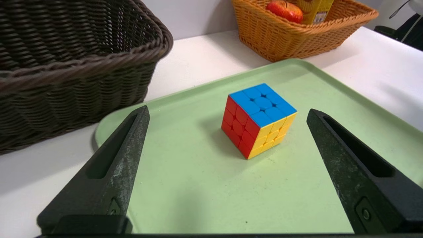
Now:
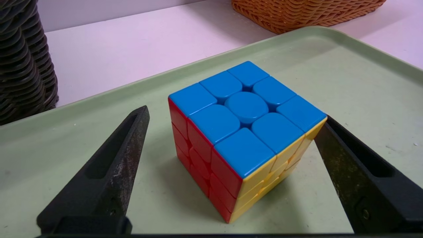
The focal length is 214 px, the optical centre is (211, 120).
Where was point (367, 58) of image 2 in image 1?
[326, 81]
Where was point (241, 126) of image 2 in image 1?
[260, 110]
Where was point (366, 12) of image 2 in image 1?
[330, 49]
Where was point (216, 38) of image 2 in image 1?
[231, 62]
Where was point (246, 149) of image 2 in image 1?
[263, 118]
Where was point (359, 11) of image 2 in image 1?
[325, 49]
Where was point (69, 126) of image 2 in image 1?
[156, 110]
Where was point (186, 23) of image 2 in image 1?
[209, 49]
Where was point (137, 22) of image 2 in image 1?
[176, 46]
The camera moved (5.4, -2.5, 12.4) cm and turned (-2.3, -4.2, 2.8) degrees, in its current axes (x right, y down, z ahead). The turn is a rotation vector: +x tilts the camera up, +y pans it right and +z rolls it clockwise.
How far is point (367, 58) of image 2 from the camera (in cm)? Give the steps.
Match in image 1: (326, 81)
Lens distortion: small
Without the rotation = (326, 81) rotated by (2.3, 4.2, -2.8) degrees = (346, 64)
Disparity in x = 346 - 367 = -21 px
Pixels from centre = 346 - 211 = 135 px
Depth = (focal length * move right - pixels from centre * move ahead) / disparity = (214 * 5.4 - 135 * 12.4) / (-21) = (1155.6 - 1674) / (-21) = -518.4 / (-21) = 24.7 cm
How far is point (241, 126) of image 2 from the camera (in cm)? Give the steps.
Match in image 1: (260, 110)
Lens distortion: small
Without the rotation = (260, 110) rotated by (2.3, 4.2, -2.8) degrees = (276, 98)
Disparity in x = 276 - 241 = 35 px
Pixels from centre = 276 - 211 = 65 px
Depth = (focal length * move right - pixels from centre * move ahead) / disparity = (214 * 5.4 - 65 * 12.4) / 35 = (1155.6 - 806) / 35 = 349.6 / 35 = 10.0 cm
